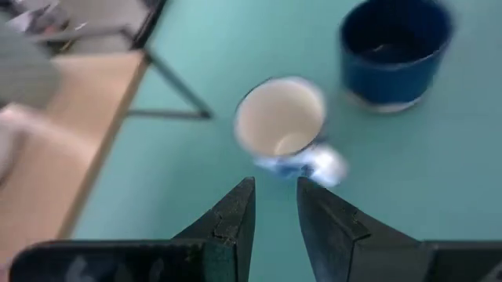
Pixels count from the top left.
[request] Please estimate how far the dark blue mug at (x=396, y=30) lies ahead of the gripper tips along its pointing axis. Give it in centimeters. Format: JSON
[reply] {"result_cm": 22.7}
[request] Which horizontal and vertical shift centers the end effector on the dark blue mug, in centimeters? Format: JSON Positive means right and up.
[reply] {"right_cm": 15.7, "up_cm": 7.9}
